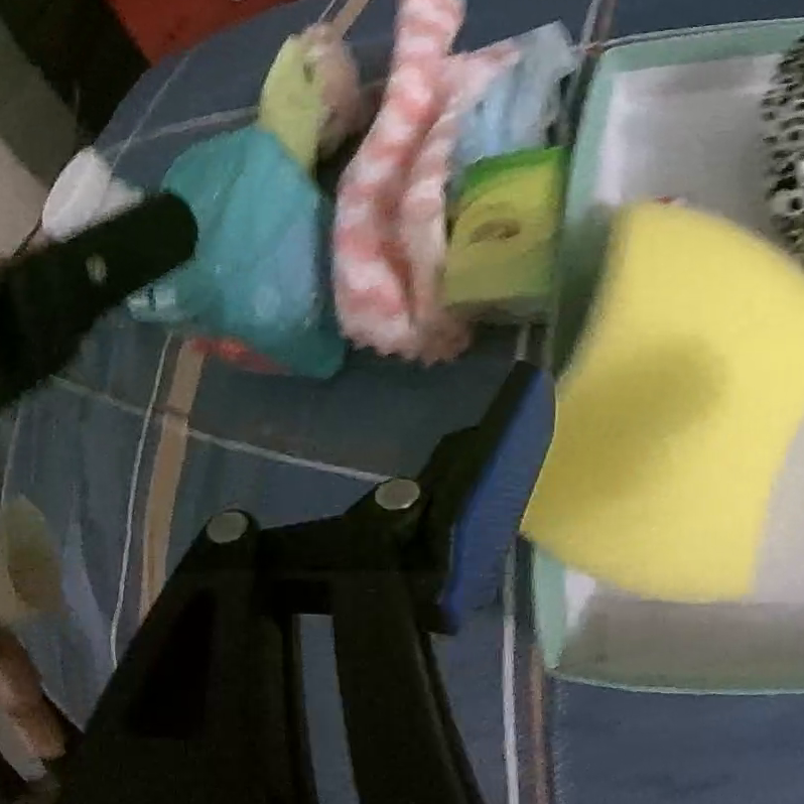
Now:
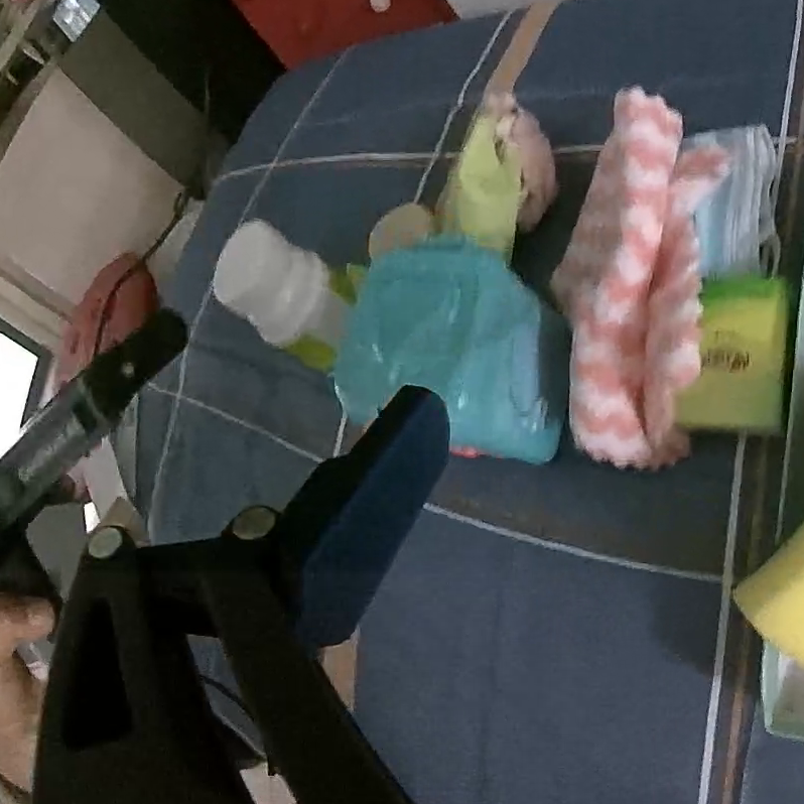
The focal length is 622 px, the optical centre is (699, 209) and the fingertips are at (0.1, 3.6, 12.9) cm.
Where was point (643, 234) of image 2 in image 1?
[408, 94]
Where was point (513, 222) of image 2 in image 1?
[314, 138]
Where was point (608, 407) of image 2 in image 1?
[367, 278]
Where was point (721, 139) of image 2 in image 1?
[518, 40]
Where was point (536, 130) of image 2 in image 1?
[345, 54]
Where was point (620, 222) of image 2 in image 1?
[388, 86]
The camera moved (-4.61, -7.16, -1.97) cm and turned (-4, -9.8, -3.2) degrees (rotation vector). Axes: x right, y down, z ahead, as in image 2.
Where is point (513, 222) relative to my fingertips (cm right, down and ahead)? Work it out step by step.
Match in image 1: (314, 138)
Lens distortion: too large to triangulate
Depth ~ 31.1 cm
Right of the camera ~ -9.6 cm
Down from the camera ~ 0.6 cm
Offset = (right, down, depth) - fingertips = (-9.6, 0.6, 31.1) - (0.1, 3.6, 12.9) = (-9.7, -3.0, 18.2) cm
If I closed now, would that point be between the fingertips? no
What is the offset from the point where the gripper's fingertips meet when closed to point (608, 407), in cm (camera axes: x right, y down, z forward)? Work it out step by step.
Match in image 1: (367, 278)
Lens distortion: noticeable, but triangulation still works here
Corrected for the turn = (367, 278) rotated by (4, 9.8, 3.2) degrees = (493, 217)
Shift in y = 217 - 407 = -190 px
Pixels from centre = 217 - 209 = 8 px
Depth = (focal length * move down - pixels from centre * move ahead) / shift = (622 * (-7.16) - 8 * (-1.97)) / (-190) = (-4453.52 - (-15.76)) / (-190) = -4437.76 / (-190) = 23.4 cm
Right of the camera ~ -3.6 cm
Down from the camera ~ 7.7 cm
Offset = (right, down, depth) - fingertips = (-3.6, 7.7, 23.4) - (0.1, 3.6, 12.9) = (-3.7, 4.1, 10.5) cm
If I closed now, would that point be between the fingertips? no
